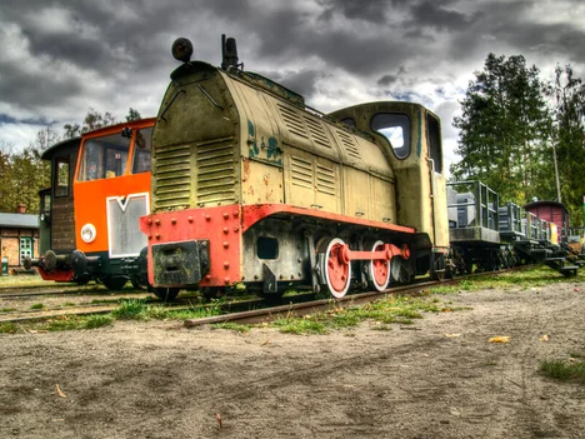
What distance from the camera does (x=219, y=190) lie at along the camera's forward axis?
666cm

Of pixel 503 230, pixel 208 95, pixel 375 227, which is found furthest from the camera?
pixel 503 230

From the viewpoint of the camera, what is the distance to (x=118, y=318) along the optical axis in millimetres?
6218

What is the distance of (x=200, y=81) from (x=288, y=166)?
1650 millimetres

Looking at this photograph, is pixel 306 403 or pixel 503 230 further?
pixel 503 230

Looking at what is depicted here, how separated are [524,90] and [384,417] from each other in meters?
39.0

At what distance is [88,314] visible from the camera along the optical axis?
22.1 ft

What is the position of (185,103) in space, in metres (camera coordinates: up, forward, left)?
(1.60, 7.21, 1.46)

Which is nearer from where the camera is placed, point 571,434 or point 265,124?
point 571,434

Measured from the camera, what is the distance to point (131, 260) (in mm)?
10348

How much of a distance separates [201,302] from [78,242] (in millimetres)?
4701

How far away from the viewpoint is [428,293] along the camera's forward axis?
29.8 ft

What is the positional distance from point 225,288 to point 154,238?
1.15m

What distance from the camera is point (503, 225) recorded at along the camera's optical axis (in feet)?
53.0

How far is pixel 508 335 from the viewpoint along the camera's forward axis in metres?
4.62

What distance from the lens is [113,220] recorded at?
1066 cm

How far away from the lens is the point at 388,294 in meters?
8.68

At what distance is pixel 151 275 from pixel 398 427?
504cm

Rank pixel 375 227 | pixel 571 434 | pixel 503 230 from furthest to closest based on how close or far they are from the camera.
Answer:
pixel 503 230
pixel 375 227
pixel 571 434

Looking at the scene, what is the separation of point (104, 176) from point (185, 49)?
16.6ft

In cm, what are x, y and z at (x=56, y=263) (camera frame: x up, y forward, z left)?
(-92, 1127, 496)

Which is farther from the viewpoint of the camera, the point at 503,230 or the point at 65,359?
the point at 503,230

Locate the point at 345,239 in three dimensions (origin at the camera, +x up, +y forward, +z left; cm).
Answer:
(-33, 859, -88)
